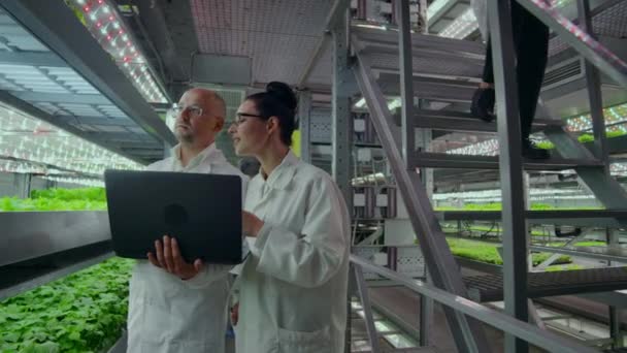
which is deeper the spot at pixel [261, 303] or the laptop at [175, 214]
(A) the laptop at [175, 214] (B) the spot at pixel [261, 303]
(B) the spot at pixel [261, 303]
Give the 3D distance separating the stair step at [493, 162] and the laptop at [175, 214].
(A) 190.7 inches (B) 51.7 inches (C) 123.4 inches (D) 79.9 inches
(B) 51.7 inches
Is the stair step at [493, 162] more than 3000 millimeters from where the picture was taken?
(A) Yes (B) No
(B) No
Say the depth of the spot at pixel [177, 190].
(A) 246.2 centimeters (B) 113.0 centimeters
(B) 113.0 centimeters
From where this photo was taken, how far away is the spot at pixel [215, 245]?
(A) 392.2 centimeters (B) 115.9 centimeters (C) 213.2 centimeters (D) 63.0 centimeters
(B) 115.9 centimeters
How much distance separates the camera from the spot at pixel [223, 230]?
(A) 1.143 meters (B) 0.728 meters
(A) 1.143 meters
